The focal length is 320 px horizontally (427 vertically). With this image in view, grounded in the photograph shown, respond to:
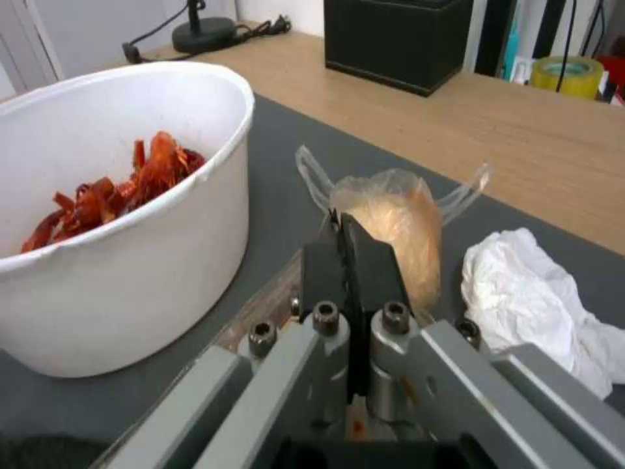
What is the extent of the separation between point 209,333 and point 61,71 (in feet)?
3.05

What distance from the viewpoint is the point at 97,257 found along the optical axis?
151 mm

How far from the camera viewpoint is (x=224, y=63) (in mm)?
638

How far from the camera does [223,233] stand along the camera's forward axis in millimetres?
215

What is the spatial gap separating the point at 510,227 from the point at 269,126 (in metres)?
0.30

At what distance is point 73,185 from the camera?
0.30 meters

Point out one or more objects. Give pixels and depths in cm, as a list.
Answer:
- crumpled tissue [534,306]: 17.6 cm
- tan knotted bag [398,228]: 20.0 cm

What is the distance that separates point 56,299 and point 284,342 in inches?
5.41

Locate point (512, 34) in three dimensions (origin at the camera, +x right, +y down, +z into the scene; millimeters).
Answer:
(429, -316, 680)

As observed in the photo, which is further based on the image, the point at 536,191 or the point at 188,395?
the point at 536,191

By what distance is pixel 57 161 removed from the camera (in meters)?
0.29

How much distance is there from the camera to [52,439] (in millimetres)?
185

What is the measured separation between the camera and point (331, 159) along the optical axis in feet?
1.18

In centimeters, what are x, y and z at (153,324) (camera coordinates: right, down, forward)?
(-10.0, 4.4, 19.6)

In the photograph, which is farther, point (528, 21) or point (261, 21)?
point (528, 21)

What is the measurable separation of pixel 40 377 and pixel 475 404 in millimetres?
269

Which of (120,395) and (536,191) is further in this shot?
(536,191)

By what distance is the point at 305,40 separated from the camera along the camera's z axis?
69.8 cm
